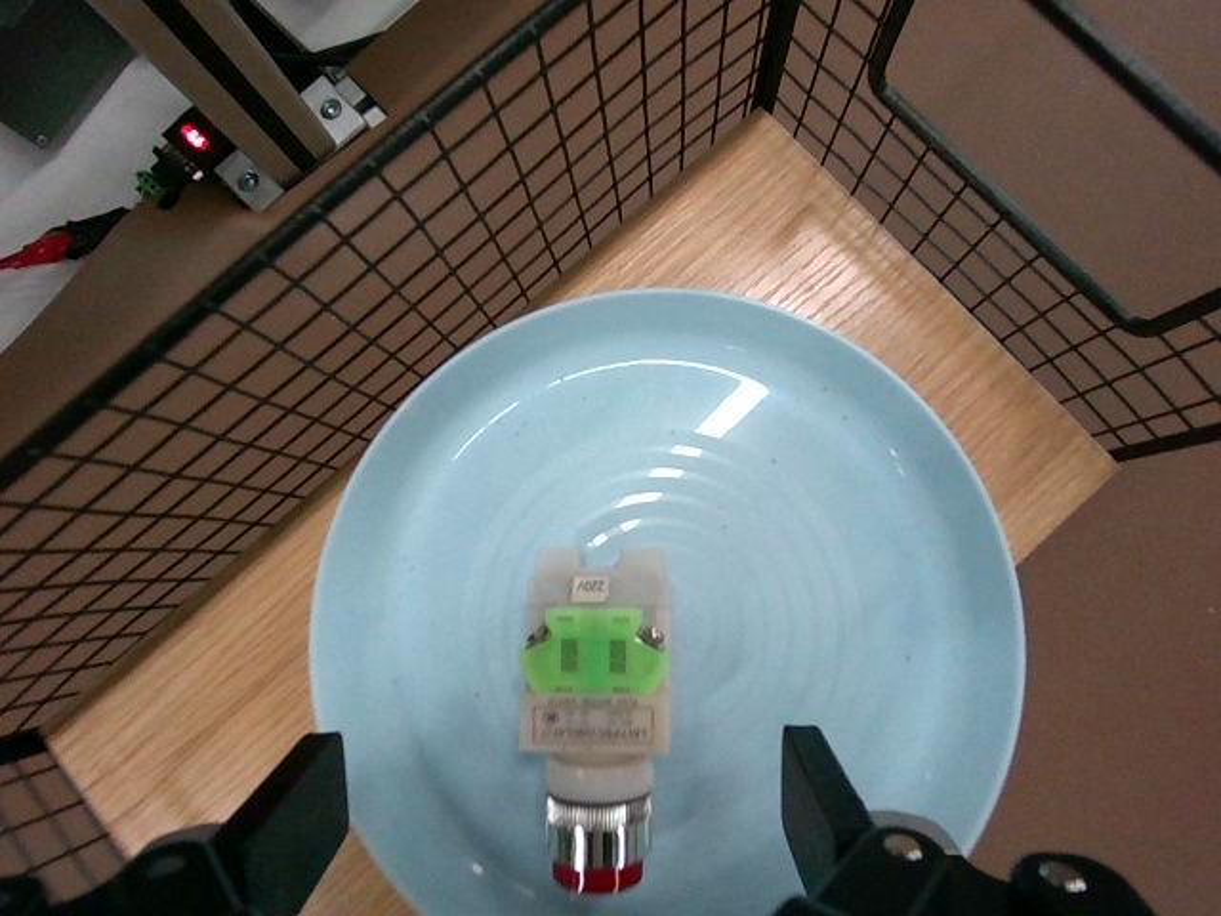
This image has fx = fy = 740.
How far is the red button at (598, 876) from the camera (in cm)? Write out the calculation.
Actual size ≈ 2.1 cm
Opposite edges: (556, 878), (641, 876)
Apparent size = √((641 - 556)² + (878 - 876)²) = 85 px
Depth = focal length × actual size / apparent size = 740 × 2.1 / 85 = 18.3 cm
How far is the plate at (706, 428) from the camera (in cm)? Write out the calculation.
Actual size ≈ 18.6 cm
Opposite edges: (315, 603), (1019, 603)
Apparent size = 1019 - 315 = 704 px
Depth = focal length × actual size / apparent size = 740 × 18.6 / 704 = 19.6 cm
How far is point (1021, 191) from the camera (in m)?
0.389
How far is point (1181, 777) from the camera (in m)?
0.362
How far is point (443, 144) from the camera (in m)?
0.146
